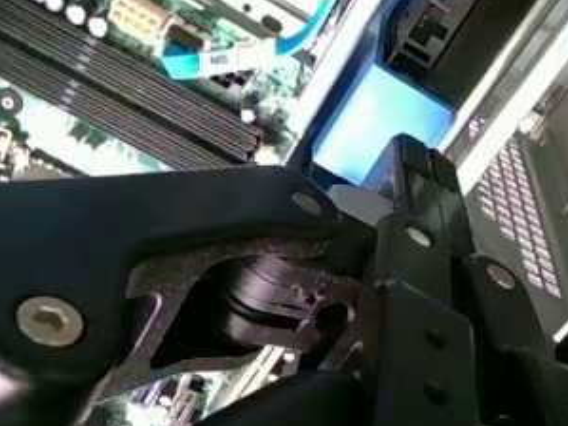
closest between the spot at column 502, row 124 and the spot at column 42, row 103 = The spot at column 502, row 124.
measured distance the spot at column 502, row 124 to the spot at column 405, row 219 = 52 millimetres.
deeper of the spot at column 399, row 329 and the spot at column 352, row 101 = The spot at column 352, row 101.
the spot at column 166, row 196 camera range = 99 millimetres.
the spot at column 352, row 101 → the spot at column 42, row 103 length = 206 millimetres.
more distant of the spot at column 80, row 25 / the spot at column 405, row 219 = The spot at column 80, row 25.
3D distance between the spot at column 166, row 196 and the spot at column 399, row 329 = 35 millimetres.
